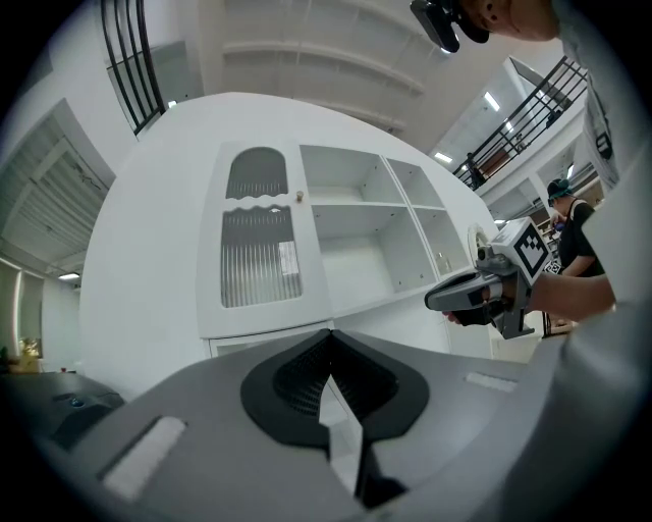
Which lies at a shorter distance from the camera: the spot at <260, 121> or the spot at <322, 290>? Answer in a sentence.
The spot at <322, 290> is in front.
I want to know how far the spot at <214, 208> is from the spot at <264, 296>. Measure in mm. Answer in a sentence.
It comes to 269 mm.
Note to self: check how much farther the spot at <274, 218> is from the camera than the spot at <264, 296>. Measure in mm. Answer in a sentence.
The gap is 62 mm.
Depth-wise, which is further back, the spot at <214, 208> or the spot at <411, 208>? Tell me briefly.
The spot at <411, 208>, I'd say.
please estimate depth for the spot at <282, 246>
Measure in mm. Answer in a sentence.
I'd estimate 355 mm.
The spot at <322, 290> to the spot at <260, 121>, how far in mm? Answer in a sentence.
I get 1322 mm.
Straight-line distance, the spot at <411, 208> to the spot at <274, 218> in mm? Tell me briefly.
Around 506 mm.
